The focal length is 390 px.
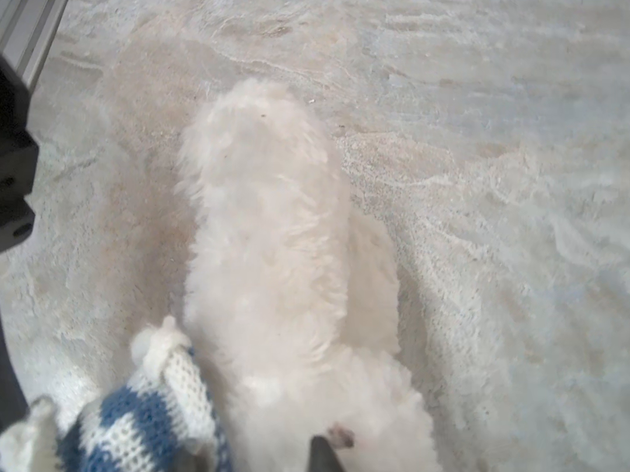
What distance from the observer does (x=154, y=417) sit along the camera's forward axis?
0.090 meters

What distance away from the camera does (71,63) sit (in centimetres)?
33.8

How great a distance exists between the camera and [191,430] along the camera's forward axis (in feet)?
0.293

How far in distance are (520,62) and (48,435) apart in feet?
1.436

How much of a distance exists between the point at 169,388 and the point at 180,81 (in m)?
0.309

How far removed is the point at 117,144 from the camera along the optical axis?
0.297 metres

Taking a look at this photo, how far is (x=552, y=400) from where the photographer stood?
9.73 inches

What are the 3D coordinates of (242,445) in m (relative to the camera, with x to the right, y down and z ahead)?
(-0.019, 0.049, 0.097)

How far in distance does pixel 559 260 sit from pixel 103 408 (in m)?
0.294

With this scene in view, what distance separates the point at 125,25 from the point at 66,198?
202 mm

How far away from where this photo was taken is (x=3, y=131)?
0.107m

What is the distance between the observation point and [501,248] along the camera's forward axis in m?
0.293

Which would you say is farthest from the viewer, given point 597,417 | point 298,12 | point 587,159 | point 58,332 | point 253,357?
point 298,12

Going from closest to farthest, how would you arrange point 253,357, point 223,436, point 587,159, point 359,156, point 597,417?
1. point 223,436
2. point 253,357
3. point 597,417
4. point 359,156
5. point 587,159

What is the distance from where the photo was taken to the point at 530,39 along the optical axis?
41.3 cm

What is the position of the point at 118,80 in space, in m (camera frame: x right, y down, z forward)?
(-0.181, -0.133, 0.334)

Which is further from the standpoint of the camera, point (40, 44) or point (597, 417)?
point (40, 44)

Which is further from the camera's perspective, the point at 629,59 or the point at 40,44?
the point at 629,59

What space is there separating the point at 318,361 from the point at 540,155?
296 millimetres

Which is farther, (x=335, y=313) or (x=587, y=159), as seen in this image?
(x=587, y=159)

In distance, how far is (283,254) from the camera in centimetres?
12.5

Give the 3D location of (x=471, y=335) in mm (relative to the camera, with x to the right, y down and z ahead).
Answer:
(91, 57, 259)

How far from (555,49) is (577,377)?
0.945 feet
